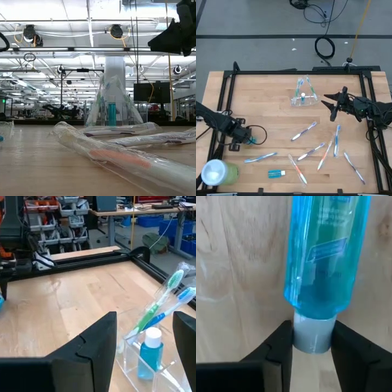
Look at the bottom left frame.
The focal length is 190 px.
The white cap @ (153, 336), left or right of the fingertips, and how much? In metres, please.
Right by 0.027 metres.
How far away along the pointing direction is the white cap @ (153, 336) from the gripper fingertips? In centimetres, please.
12.9 centimetres.
